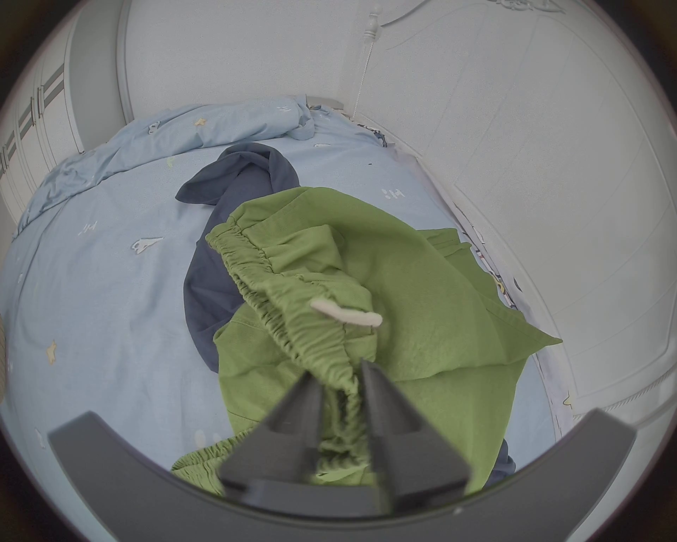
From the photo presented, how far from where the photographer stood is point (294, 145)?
395mm

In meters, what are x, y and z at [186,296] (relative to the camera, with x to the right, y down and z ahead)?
(-0.150, 0.025, 0.148)

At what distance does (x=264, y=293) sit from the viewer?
10.8 centimetres

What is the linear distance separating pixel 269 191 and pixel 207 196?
0.324 ft

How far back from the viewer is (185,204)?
0.718 feet

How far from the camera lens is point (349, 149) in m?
0.421

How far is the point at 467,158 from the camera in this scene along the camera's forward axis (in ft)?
0.969

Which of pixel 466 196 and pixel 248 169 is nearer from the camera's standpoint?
pixel 248 169

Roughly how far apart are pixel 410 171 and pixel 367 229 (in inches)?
15.35

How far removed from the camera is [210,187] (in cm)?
20.8

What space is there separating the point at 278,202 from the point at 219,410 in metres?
0.191

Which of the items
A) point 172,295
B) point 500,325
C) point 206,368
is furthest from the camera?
point 500,325

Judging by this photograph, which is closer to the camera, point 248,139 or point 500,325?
point 500,325

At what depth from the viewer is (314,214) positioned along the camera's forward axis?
153 millimetres

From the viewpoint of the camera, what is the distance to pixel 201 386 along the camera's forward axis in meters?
0.116

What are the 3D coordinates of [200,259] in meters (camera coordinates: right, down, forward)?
(-0.148, -0.013, 0.168)

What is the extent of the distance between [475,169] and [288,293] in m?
0.420

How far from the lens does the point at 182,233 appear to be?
0.192 meters

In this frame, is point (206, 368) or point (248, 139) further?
point (248, 139)

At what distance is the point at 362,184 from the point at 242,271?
0.292 metres

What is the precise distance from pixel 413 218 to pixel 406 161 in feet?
0.823

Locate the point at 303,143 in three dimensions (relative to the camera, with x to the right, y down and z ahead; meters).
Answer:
(-0.087, -0.327, 0.407)

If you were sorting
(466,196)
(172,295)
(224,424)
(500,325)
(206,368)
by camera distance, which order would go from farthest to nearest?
(466,196) → (500,325) → (172,295) → (206,368) → (224,424)
